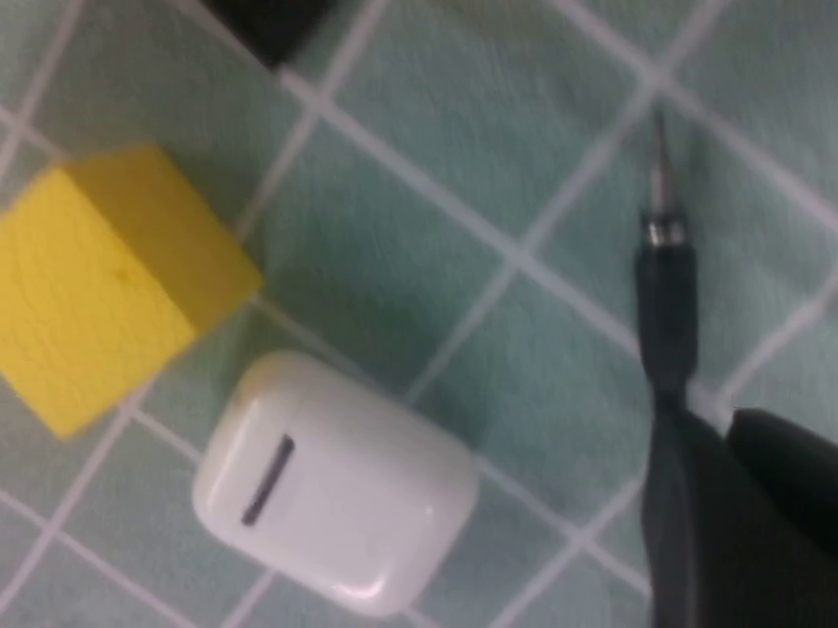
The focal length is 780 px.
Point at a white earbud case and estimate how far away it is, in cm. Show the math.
Position in the image: (334, 478)
Edges: (218, 423), (449, 548)
Size in pixels = √((449 - 218)² + (548 - 423)²) = 263 px
Real size ≈ 5.9 cm
Depth = focal length × real size / size in pixels = 780 × 5.9 / 263 = 17.5 cm
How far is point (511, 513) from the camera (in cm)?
19.8
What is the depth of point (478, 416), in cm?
19.1
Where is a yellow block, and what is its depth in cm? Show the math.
Position in the image: (111, 280)
Edges: (26, 189), (164, 365)
Size in pixels = √((164 - 26)² + (365 - 189)²) = 224 px
Real size ≈ 4.2 cm
Depth = focal length × real size / size in pixels = 780 × 4.2 / 224 = 14.6 cm
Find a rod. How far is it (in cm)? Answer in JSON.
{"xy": [664, 301], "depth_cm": 17.1}
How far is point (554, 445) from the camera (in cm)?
19.3
